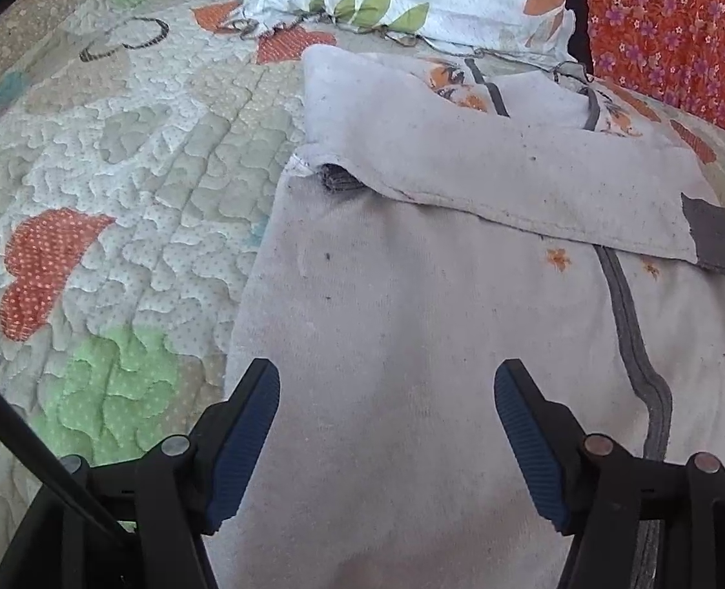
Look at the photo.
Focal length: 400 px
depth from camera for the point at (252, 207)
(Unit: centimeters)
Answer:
23 cm
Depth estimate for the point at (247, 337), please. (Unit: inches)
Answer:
7 in
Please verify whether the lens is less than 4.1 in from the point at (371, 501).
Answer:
No
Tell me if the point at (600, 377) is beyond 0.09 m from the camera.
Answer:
Yes
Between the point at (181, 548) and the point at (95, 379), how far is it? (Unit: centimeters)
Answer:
14 cm
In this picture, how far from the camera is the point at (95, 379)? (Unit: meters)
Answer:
0.15 m
